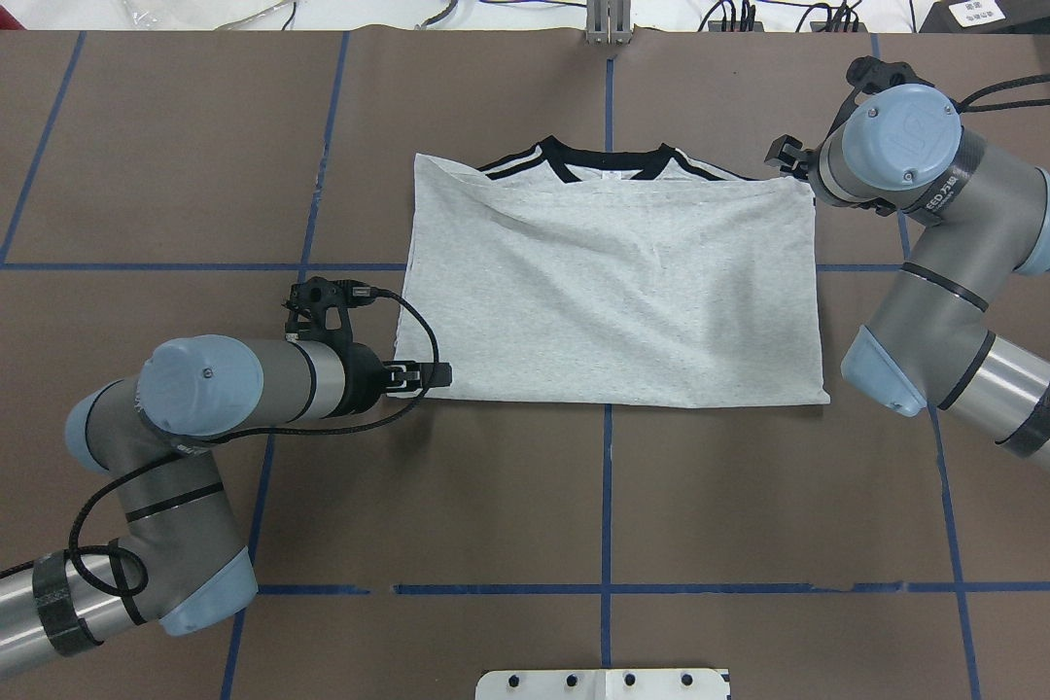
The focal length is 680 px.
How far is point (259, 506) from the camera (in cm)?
78.7
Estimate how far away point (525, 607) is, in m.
0.75
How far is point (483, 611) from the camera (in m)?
0.75
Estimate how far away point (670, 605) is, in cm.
75.3
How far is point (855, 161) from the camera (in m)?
0.54
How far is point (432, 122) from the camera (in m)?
0.98
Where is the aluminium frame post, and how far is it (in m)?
(607, 21), 0.991 m
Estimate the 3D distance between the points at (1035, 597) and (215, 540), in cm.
83.4
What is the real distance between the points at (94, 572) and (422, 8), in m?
1.02
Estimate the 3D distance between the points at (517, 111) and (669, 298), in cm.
36.7
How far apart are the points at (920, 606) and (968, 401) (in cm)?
33.3
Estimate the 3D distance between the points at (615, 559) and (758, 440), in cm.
22.0
